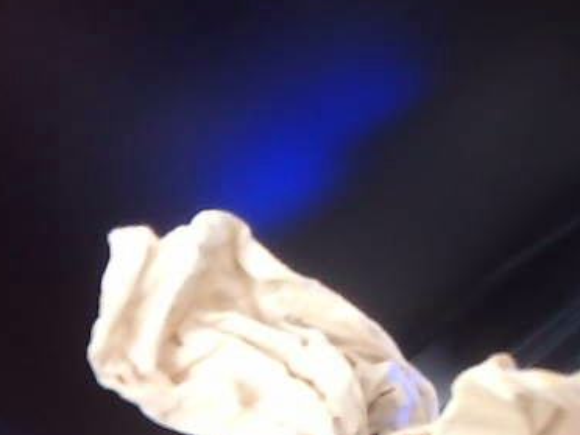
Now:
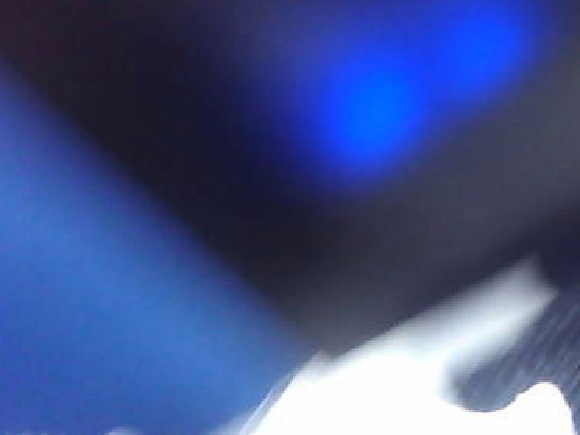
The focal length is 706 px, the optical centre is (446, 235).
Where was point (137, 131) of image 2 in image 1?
out of view
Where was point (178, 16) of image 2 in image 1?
out of view
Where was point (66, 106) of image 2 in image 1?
out of view
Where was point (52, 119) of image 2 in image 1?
out of view
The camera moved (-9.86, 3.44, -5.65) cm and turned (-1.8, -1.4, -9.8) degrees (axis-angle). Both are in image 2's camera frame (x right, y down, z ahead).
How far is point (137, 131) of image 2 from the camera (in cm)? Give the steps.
In image 1: out of view, so can't triangulate
Depth by eye ≈ 36.8 cm
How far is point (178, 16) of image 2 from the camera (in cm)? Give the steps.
In image 1: out of view, so can't triangulate
Depth by eye ≈ 32.4 cm
